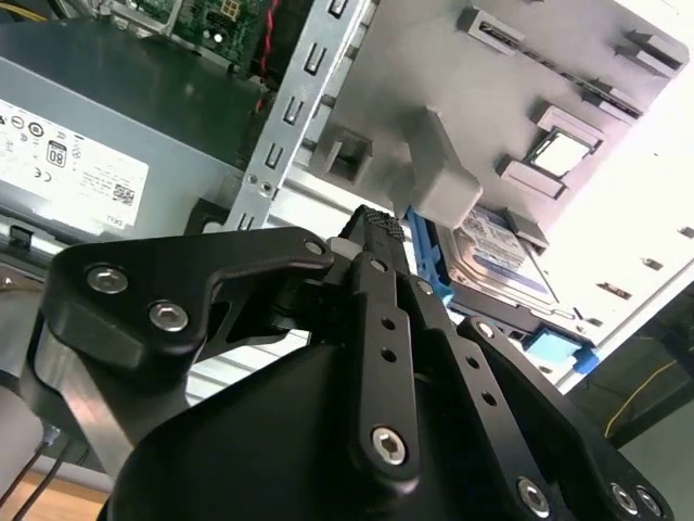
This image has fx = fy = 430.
the disk near (504,266) camera depth: 28.4 cm
lens-to-surface at (664,257) distance: 40.6 cm
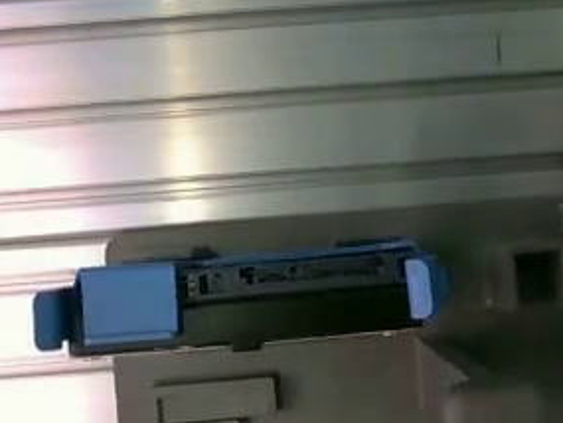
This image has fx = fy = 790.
the disk near (245,293) camera depth: 22.4 cm
lens-to-surface at (423,188) distance: 37.8 cm
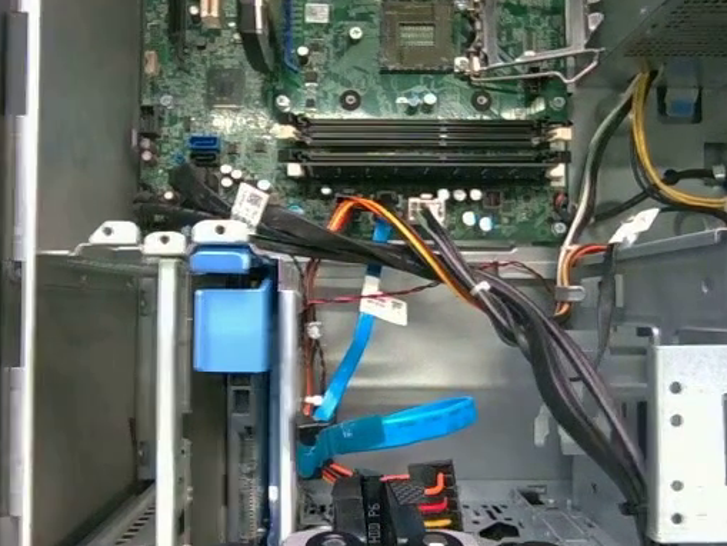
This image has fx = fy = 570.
the surface at (526,67) camera depth: 32.7 cm
lens-to-surface at (70,436) distance: 22.9 cm
